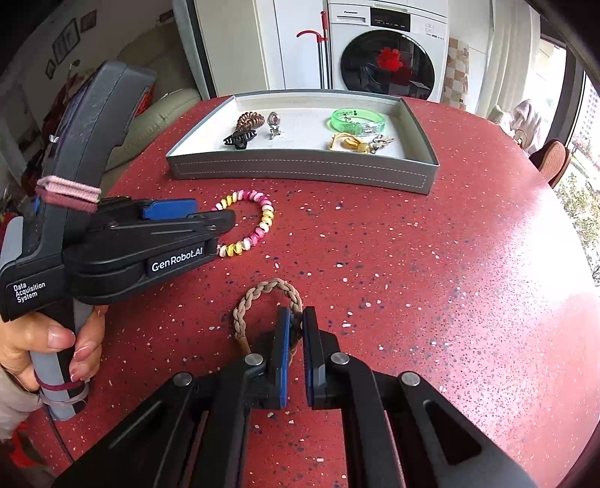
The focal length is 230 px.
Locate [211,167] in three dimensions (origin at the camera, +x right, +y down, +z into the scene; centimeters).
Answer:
(-8.9, -9.6, 22.6)

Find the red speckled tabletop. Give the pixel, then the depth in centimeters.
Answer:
[431,262], 15.7 centimeters

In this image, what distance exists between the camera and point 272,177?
226 mm

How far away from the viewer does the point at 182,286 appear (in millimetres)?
167

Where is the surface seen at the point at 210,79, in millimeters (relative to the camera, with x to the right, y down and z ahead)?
(-387, -827, 791)

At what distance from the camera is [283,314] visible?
110 millimetres

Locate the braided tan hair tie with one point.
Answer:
(262, 296)

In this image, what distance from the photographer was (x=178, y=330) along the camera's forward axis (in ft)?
0.48

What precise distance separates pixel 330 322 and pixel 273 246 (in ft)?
0.24

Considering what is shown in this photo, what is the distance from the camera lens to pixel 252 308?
0.501 feet

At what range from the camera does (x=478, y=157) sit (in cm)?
23.7

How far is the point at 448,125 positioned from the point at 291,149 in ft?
1.08

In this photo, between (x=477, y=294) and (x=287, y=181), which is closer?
(x=477, y=294)

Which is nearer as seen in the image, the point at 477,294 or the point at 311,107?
the point at 477,294

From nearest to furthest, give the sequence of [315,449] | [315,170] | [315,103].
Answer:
[315,449]
[315,170]
[315,103]

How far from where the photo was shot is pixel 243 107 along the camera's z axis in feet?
1.14

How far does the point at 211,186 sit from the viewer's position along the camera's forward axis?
234 millimetres

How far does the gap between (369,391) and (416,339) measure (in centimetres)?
9.3

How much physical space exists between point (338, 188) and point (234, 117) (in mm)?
263
